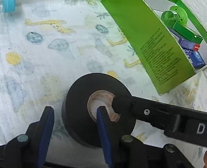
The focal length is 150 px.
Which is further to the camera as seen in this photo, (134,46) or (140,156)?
(134,46)

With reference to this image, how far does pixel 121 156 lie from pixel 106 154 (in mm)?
11

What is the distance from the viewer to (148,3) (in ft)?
1.018

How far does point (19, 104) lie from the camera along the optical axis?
0.115 m

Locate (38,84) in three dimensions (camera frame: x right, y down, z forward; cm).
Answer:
(-6.3, 0.1, 13.1)

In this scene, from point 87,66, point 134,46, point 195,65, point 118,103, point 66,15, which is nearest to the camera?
point 118,103

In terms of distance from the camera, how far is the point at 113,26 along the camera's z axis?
0.744 feet

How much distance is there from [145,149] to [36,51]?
0.142m

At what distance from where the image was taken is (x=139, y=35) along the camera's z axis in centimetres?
20.3

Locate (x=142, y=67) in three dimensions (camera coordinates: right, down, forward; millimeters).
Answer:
(58, -24, 211)

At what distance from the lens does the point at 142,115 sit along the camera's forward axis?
0.349ft

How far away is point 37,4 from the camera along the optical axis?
175 millimetres

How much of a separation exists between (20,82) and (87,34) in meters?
0.111

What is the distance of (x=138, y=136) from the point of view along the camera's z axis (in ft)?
0.512

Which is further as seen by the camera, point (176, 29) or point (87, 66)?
point (176, 29)

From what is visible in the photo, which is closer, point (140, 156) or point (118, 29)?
point (140, 156)

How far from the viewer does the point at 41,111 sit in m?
0.122

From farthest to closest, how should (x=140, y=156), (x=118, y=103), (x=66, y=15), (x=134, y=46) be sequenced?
(x=134, y=46), (x=66, y=15), (x=118, y=103), (x=140, y=156)

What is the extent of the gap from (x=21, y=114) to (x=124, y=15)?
0.655 feet

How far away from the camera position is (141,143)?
7.7 centimetres

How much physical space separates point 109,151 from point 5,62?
0.421ft

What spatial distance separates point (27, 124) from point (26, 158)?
56mm

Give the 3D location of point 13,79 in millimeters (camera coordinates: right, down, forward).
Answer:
(-86, -3, 121)
